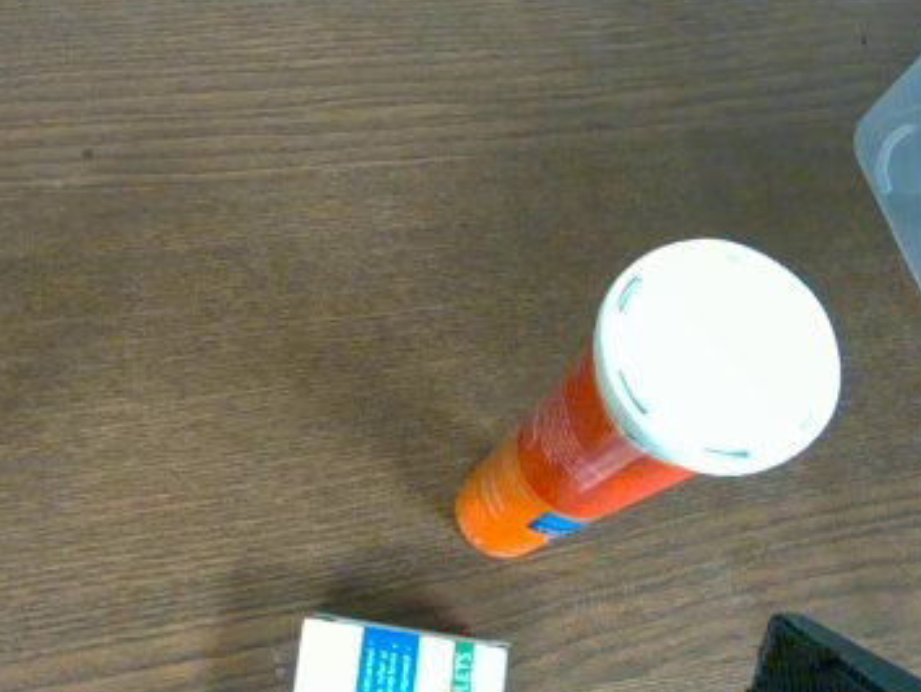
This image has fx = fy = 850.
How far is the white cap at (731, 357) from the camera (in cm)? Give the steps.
Real size: about 3.4 cm
Opposite edges: (597, 357), (839, 357)
Size in the image = 839 - 597 = 242 px
Depth = focal length * real size / size in the image = 850 * 3.4 / 242 = 11.9 cm
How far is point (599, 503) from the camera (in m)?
0.16
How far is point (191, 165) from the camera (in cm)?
27.9
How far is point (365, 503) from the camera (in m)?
0.24
